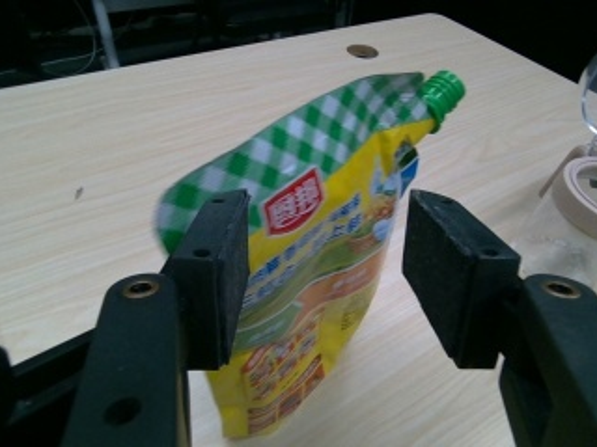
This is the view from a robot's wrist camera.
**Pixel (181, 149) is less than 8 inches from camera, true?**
no

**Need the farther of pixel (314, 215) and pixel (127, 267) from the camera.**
pixel (127, 267)

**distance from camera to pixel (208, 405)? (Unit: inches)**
10.0 inches

